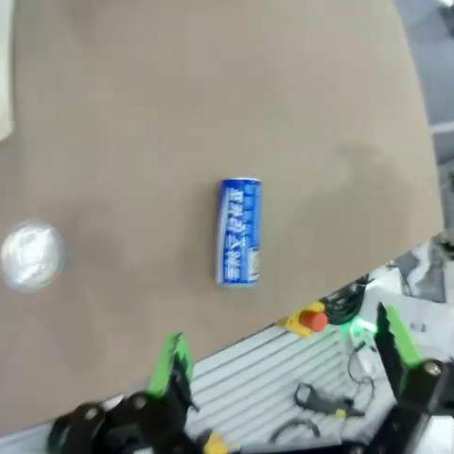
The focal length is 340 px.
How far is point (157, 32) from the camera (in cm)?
39.8
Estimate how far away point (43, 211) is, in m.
0.335
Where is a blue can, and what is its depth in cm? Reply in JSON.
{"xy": [237, 260], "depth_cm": 41.7}
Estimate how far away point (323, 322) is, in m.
0.609
